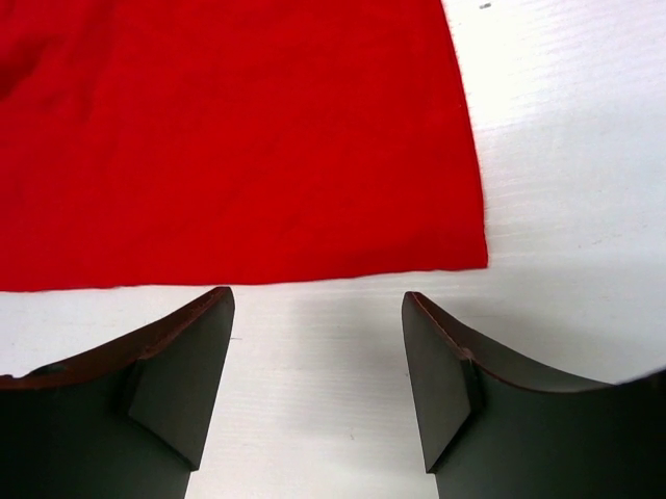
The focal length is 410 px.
**Question:** Report the depth value at point (216,128).
**Answer:** 22 centimeters.

**Question:** Given 13 centimeters, is point (390,378) nearer the camera than that? True or false?
**Answer:** False.

**Question:** Need the closer of point (190,411) and point (480,50) to the camera.
**Answer:** Point (190,411).

**Question:** I'd like the distance from the camera to point (537,311).
**Answer:** 18 centimeters.

**Question:** Using depth, how far is point (480,50) from point (42,115)?
**Answer:** 26 centimeters.

